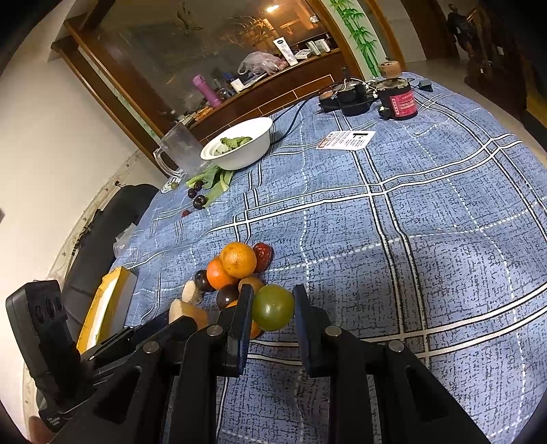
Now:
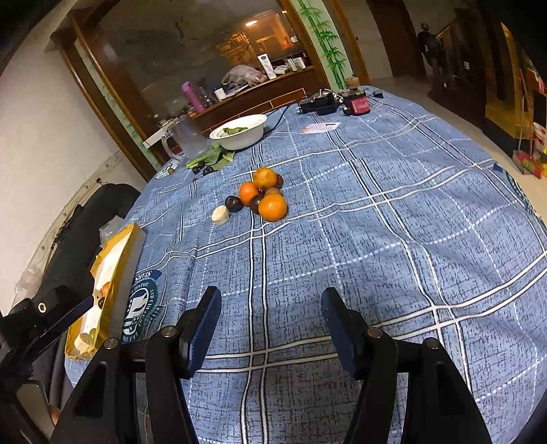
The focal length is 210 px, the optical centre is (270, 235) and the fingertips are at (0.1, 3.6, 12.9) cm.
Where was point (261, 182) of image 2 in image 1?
[228, 271]
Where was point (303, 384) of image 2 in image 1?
out of view
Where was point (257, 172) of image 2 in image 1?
[224, 254]
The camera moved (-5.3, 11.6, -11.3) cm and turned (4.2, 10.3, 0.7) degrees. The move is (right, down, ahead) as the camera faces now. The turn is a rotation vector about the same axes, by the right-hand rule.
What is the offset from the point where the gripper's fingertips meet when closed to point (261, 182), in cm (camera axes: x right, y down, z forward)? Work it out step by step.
Match in image 1: (228, 271)
Lens distortion: small
With the camera's turn undone = (228, 271) rotated by (-4.2, -10.3, -0.7) degrees = (186, 290)
Disparity in y = 290 − 182 = 108 px
Pixels from centre = 290 − 235 = 55 px
Depth = (focal length × move down − pixels from centre × move ahead) / disparity = (210 × 11.6 − 55 × (-11.3)) / 108 = (2436 − (-621.5)) / 108 = 3057.5 / 108 = 28.3 cm
Right of the camera ≈ -1.2 cm
Down from the camera ≈ -7.4 cm
Offset = (right, down, depth) − fingertips = (-1.2, -7.4, 28.3) − (0.1, 3.6, 12.9) = (-1.3, -11.0, 15.4) cm
Between the fingers? no
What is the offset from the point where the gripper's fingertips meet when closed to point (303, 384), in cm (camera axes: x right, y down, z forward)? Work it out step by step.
Match in image 1: out of view, so can't triangulate
Estimated depth ≈ 12.3 cm
Right of the camera ≈ 2.4 cm
Down from the camera ≈ 10.8 cm
Offset = (right, down, depth) − fingertips = (2.4, 10.8, 12.3) − (0.1, 3.6, 12.9) = (2.3, 7.2, -0.6) cm
Between the fingers? no
